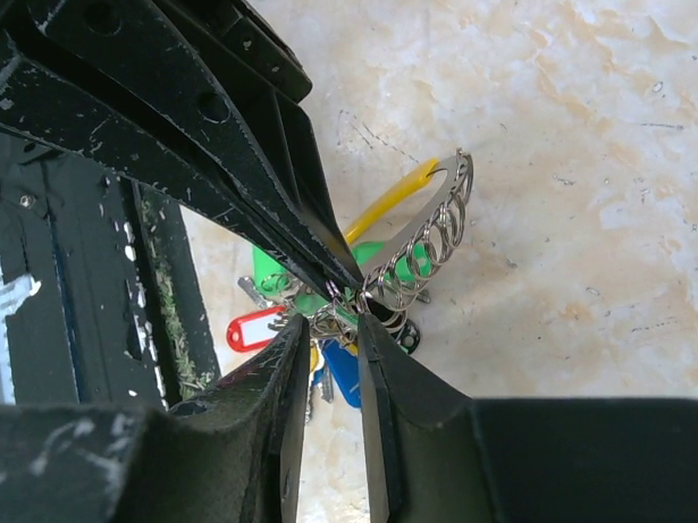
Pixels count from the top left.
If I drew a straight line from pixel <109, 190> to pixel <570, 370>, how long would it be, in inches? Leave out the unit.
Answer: 12.7
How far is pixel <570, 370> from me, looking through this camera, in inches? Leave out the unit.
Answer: 9.0
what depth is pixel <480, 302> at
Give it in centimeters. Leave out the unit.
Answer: 24.5
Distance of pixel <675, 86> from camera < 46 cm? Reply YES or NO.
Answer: YES
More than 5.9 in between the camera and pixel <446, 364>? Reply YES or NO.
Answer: YES
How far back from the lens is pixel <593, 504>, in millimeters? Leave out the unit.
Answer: 30
